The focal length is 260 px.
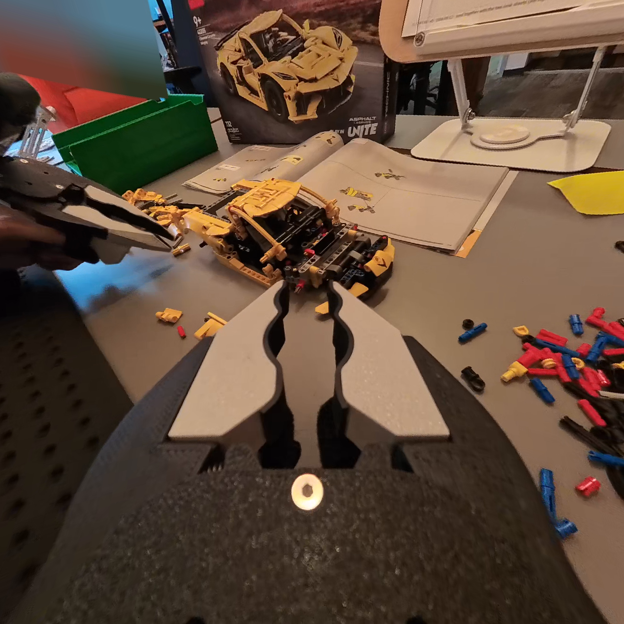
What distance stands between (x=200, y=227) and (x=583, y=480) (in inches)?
14.43

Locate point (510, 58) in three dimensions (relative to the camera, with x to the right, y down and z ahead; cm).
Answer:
(200.0, -254.6, 263.4)

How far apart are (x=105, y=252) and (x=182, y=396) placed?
1.075 ft

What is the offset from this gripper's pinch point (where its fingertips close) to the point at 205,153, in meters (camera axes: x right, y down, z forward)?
(-0.248, -0.356, 0.460)

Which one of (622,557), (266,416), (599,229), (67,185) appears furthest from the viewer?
(67,185)

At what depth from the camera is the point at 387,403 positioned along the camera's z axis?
0.07 metres

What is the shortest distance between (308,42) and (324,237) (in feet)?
1.29

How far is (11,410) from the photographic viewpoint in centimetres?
20.9

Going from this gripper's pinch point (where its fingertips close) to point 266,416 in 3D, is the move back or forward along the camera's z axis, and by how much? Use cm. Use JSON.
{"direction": "back", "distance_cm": 8.3}

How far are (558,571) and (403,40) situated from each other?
49.1 cm

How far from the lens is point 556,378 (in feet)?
0.56

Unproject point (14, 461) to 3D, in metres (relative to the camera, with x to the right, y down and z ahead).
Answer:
(-0.205, 0.103, 0.180)

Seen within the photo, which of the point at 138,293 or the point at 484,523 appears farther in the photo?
the point at 138,293

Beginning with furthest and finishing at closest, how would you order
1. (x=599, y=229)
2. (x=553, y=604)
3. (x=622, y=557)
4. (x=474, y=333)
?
(x=599, y=229) → (x=474, y=333) → (x=622, y=557) → (x=553, y=604)

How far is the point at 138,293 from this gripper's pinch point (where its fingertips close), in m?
0.26

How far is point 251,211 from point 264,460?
214 millimetres

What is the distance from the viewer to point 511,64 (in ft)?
8.72

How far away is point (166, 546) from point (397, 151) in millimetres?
533

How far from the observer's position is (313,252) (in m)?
0.26

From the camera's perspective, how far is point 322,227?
286mm

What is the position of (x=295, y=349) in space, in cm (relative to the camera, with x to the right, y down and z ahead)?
(-1.4, 3.2, 22.3)

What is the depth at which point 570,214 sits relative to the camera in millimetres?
268

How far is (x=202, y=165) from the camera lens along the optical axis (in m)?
0.58

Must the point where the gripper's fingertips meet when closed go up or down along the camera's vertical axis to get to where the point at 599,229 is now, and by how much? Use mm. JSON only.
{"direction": "up", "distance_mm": 63}

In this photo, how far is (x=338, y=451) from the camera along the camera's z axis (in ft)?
0.55

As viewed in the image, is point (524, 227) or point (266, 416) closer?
point (266, 416)

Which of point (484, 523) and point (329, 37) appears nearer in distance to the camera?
point (484, 523)
